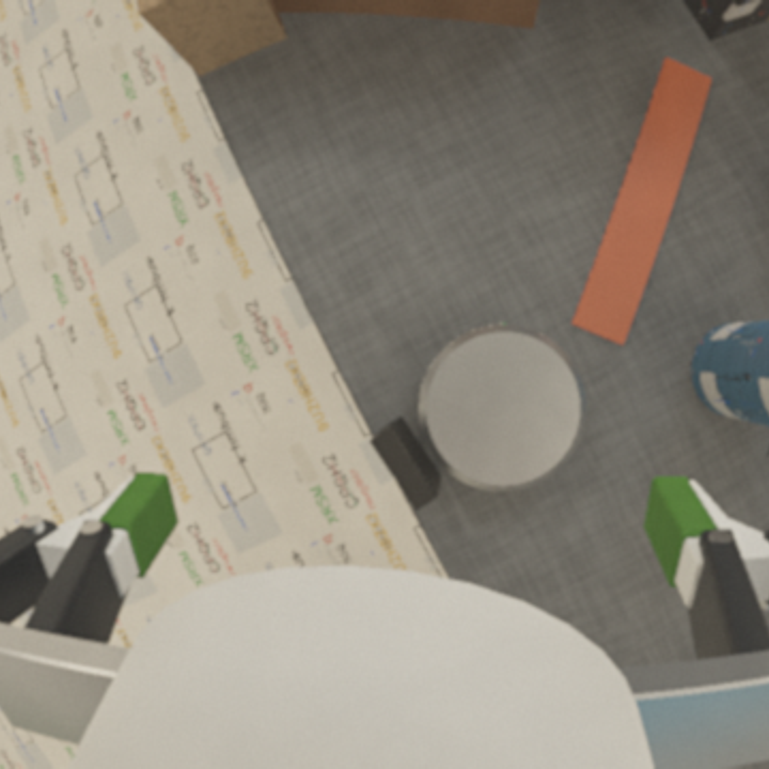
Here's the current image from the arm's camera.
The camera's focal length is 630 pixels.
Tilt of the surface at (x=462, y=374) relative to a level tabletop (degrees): 0°
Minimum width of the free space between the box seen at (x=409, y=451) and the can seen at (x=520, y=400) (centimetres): 0.6 centimetres
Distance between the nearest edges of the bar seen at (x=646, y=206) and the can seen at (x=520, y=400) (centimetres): 1.7 centimetres
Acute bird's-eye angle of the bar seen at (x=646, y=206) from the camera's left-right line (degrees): 69°
